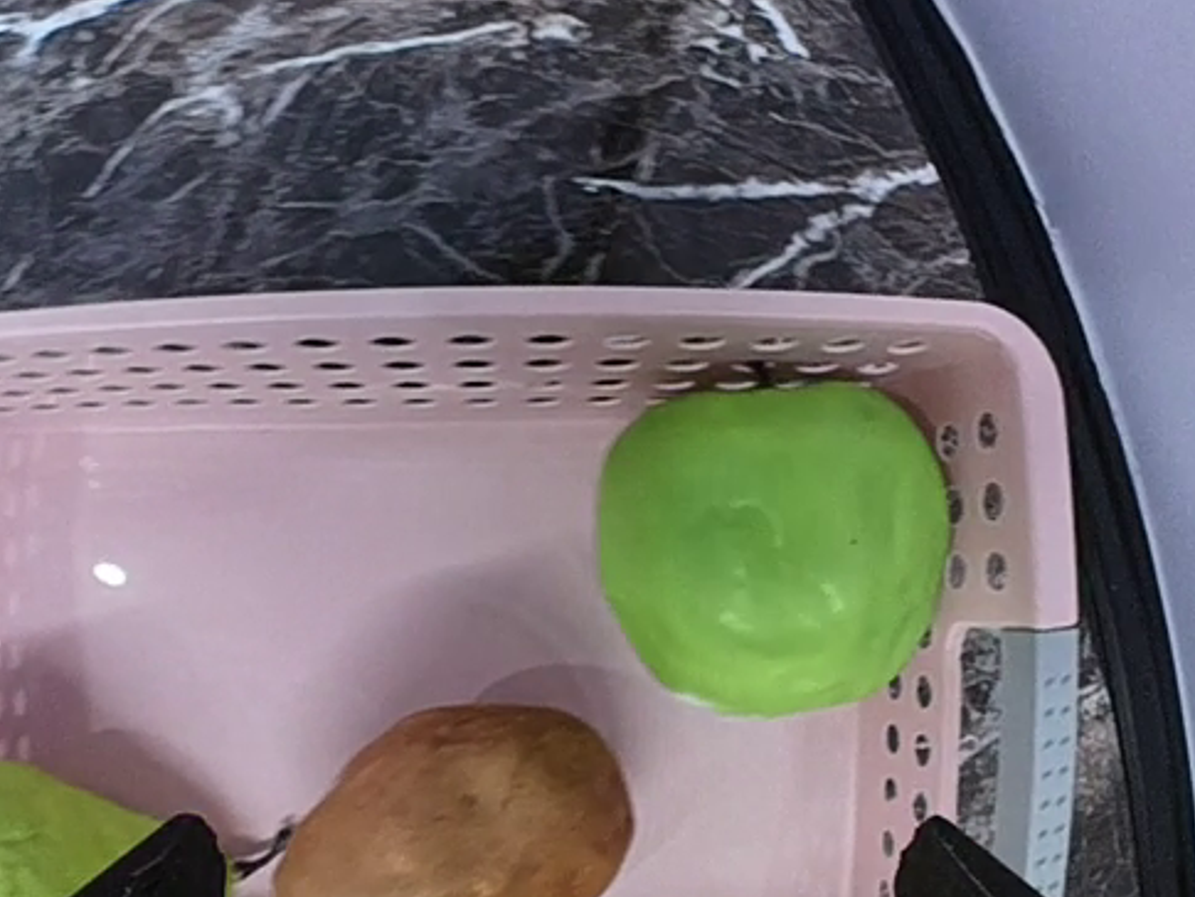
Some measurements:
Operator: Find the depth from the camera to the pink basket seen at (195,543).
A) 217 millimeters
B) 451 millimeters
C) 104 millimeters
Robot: A) 217 millimeters
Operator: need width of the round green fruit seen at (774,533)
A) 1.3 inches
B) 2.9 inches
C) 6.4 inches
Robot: B) 2.9 inches
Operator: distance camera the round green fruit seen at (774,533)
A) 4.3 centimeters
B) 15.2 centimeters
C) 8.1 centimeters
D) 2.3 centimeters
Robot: B) 15.2 centimeters
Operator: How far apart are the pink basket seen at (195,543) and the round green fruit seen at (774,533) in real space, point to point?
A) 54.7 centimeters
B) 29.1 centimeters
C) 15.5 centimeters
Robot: C) 15.5 centimeters
